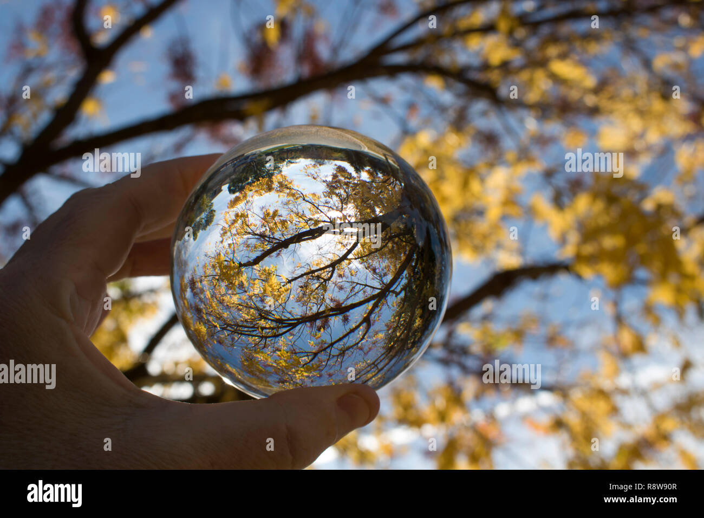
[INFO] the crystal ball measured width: 8.0 cm.
